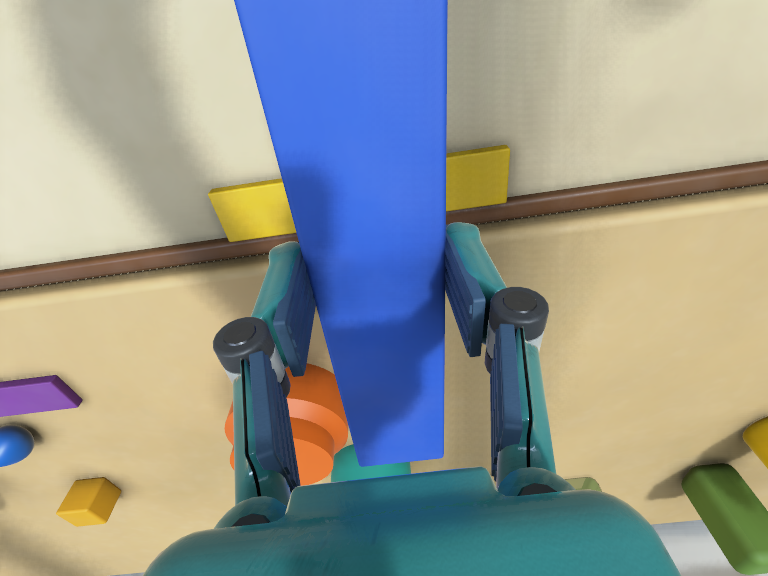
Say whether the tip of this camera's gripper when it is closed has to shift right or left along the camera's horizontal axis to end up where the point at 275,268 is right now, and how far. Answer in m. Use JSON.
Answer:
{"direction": "left", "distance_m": 0.034}

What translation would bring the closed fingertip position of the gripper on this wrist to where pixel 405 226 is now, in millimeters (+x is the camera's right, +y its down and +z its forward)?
(9, -17, -11)

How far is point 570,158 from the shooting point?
1.088ft

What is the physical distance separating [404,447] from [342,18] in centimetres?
19.5

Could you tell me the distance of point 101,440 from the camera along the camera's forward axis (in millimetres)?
521

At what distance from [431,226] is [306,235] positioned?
0.041m

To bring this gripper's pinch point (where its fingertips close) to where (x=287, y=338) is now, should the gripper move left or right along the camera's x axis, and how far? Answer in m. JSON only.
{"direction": "left", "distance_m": 0.026}

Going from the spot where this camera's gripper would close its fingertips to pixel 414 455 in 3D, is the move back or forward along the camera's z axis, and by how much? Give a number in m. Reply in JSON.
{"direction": "forward", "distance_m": 0.079}

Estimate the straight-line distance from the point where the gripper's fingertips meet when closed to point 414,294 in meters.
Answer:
0.016

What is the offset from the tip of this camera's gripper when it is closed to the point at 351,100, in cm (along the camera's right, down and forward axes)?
(-0.7, -4.7, -3.5)

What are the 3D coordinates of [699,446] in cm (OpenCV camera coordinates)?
(49.6, 24.9, 59.6)

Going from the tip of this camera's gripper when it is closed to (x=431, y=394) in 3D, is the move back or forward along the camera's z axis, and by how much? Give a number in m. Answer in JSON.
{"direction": "forward", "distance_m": 0.046}

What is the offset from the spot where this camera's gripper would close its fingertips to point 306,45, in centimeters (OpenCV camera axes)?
(-1.7, -5.6, -4.3)

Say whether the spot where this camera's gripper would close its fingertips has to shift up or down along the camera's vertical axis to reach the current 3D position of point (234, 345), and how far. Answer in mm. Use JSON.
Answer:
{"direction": "down", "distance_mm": 18}

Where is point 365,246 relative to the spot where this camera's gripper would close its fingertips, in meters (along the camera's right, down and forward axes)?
(-0.004, -0.011, -0.007)

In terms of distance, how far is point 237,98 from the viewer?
292 mm

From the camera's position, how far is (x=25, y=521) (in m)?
0.669

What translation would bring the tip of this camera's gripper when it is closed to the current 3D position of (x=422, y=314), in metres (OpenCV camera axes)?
(0.017, 0.013, 0.013)

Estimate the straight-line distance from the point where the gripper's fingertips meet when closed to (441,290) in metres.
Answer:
0.025
